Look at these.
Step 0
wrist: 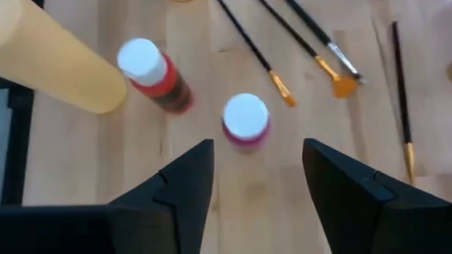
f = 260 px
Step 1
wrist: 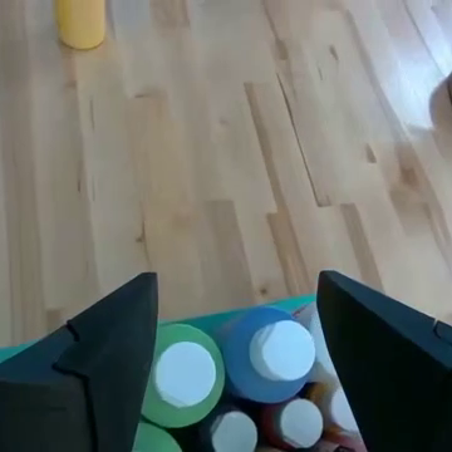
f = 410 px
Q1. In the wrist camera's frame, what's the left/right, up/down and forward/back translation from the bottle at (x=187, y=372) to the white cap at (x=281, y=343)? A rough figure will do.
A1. 4 cm right; 1 cm up; 1 cm forward

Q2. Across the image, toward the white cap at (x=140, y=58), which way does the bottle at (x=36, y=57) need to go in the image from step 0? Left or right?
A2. right

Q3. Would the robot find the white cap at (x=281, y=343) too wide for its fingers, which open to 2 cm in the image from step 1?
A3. yes

